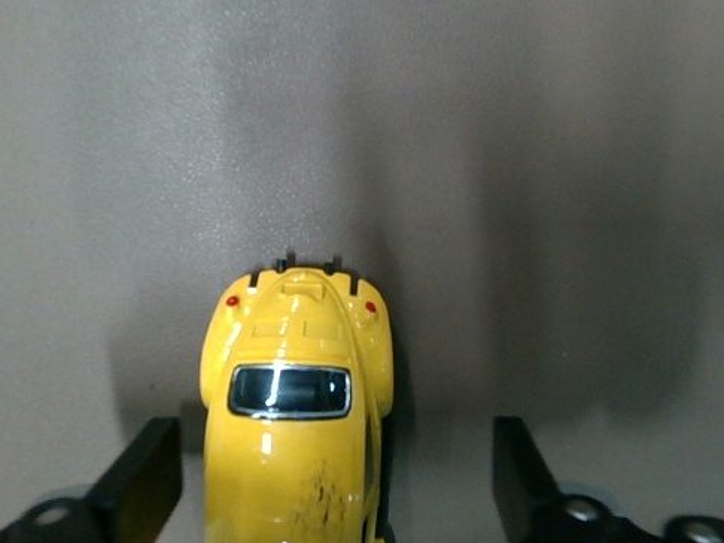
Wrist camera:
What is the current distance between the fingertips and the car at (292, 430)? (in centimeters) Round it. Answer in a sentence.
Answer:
Distance from the claw tips to the car at (292, 430) is estimated at 5 centimeters.
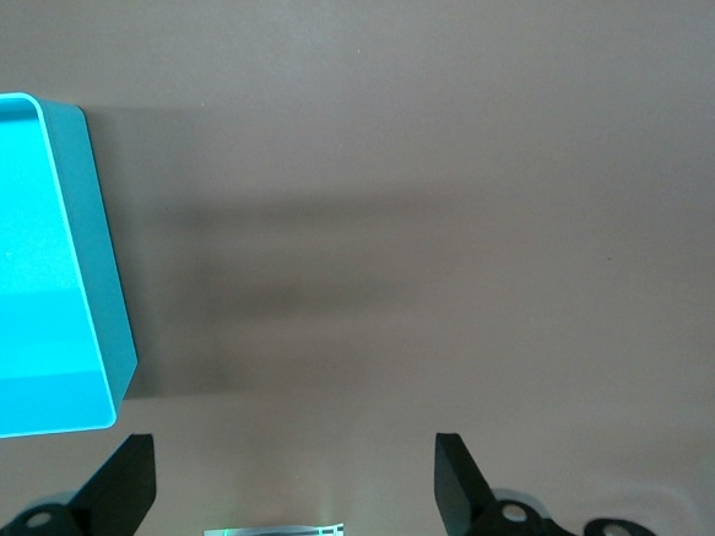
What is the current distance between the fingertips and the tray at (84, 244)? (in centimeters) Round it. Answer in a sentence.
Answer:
Distance from the claw tips to the tray at (84, 244) is estimated at 36 centimeters.
